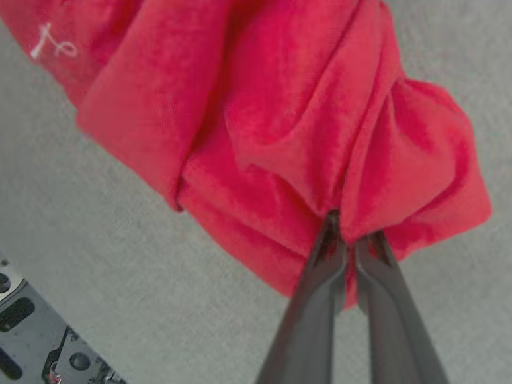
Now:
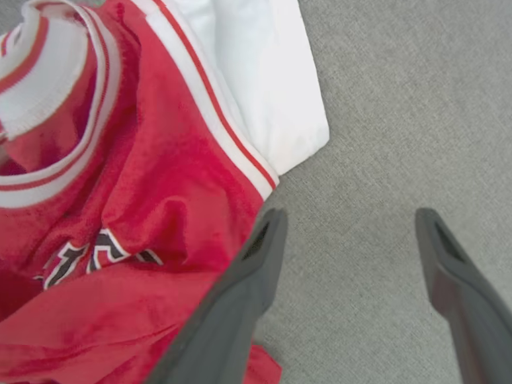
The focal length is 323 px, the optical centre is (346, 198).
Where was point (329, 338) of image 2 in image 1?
[431, 314]
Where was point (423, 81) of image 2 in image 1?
out of view
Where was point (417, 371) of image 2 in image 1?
out of view
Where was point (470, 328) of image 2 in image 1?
on the gripper
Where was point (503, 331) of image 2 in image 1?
on the gripper
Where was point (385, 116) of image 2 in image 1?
out of view
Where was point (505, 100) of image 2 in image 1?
out of view
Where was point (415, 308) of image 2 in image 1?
out of view
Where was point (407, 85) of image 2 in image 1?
out of view
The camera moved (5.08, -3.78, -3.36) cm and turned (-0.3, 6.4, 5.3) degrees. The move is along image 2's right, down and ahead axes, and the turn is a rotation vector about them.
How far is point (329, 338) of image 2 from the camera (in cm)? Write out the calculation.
Match in image 1: (431, 314)
Lens distortion: small
With the camera's turn undone = (431, 314) rotated by (0.3, -6.4, -5.3) degrees = (403, 303)
Parallax in x = 403 - 329 = 74 px
Pixels from centre = 403 - 346 = 57 px
Depth = (focal length * move right - pixels from centre * move ahead) / parallax = (323 * 5.08 - 57 * (-3.36)) / 74 = (1640.84 - (-191.52)) / 74 = 1832.36 / 74 = 24.8 cm
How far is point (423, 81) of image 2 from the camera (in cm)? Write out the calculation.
Match in image 1: out of view, so can't triangulate
Estimated depth ~ 24.7 cm
